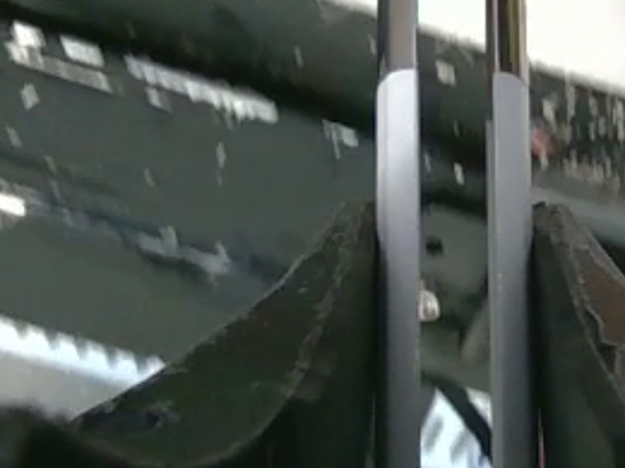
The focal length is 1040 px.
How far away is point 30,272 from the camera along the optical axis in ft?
1.236

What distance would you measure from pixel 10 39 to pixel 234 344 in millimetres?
260

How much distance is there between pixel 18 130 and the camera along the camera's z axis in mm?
349

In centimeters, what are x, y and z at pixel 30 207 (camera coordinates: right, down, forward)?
(-9.2, -1.0, 36.3)

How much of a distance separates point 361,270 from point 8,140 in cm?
25.8

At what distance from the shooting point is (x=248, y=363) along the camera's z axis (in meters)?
0.092

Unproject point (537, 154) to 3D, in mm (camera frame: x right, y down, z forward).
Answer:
(76, -27, 342)

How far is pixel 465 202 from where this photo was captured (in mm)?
335

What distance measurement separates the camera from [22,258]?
1.226ft

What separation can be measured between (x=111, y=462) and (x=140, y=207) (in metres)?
0.317

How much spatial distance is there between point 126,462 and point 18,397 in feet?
1.258

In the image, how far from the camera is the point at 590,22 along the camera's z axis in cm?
29.8

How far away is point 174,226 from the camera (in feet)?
1.180

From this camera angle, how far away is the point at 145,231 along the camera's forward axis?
362 mm

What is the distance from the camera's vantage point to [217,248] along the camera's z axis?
36.1cm

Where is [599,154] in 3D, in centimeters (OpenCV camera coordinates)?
(9.7, -2.6, 33.9)

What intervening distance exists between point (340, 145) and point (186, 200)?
2.21 inches
